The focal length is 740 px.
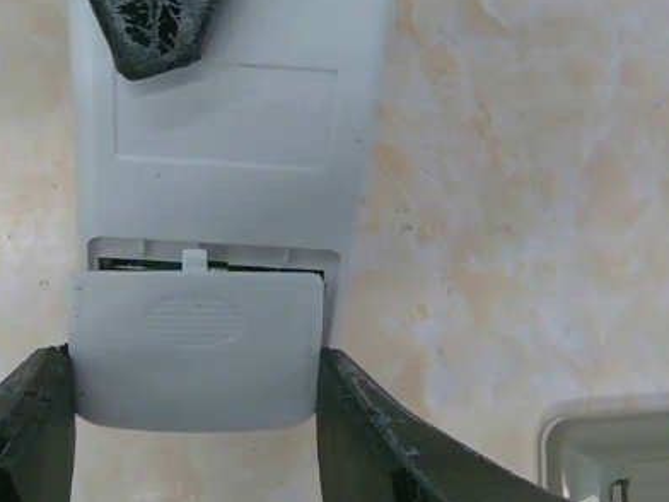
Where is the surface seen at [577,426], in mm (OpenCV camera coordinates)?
(87, 64, 284)

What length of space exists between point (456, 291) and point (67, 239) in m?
0.14

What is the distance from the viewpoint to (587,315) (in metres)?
0.30

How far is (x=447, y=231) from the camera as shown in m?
0.28

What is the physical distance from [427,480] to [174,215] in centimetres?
6.9

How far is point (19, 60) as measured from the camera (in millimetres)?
237

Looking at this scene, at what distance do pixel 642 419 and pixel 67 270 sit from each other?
0.22 m

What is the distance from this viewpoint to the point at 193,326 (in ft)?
0.46

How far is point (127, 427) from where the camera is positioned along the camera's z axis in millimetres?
143

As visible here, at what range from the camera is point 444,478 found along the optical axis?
8.8cm

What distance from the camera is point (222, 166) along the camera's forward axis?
130 mm

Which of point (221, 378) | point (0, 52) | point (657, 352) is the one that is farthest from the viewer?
point (657, 352)

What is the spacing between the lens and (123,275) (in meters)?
0.13

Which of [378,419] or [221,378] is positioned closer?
[378,419]

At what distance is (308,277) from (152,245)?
30mm

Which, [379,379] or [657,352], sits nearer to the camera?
[379,379]

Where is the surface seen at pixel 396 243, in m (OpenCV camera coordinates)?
(0.021, -0.003, 0.275)

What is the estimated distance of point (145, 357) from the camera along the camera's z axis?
0.456 feet

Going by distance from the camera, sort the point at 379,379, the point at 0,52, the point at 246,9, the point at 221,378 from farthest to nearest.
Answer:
the point at 379,379
the point at 0,52
the point at 221,378
the point at 246,9

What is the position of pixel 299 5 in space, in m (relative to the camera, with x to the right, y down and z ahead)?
(-0.006, -0.040, 0.121)

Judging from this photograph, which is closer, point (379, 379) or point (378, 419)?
point (378, 419)

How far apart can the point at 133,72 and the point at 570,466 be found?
226 mm
